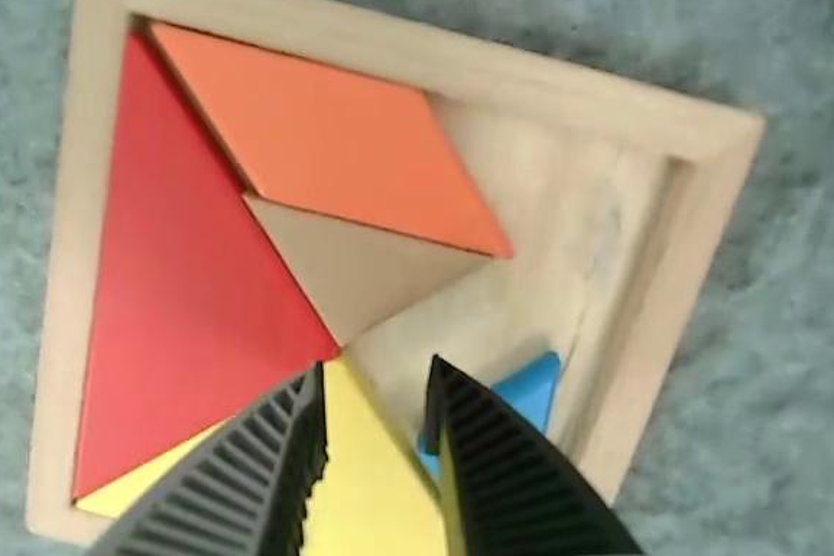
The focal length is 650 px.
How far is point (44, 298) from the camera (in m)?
0.140
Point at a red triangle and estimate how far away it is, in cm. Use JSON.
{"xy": [182, 288], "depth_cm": 12.7}
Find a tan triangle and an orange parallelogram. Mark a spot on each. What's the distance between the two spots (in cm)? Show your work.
Tan triangle: pixel (356, 265), depth ≈ 12.3 cm
Orange parallelogram: pixel (327, 145), depth ≈ 11.7 cm
Gap in the image plane ≈ 2.2 cm
Depth gap = 12.3 − 11.7 = 0.6 cm
Distance = √(gap in the image plane² + depth gap²) = √(2.2² + 0.6²) = 2.3 cm
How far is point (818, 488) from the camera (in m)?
0.142
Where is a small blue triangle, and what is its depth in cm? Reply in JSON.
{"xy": [531, 386], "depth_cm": 13.1}
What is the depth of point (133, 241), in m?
0.125
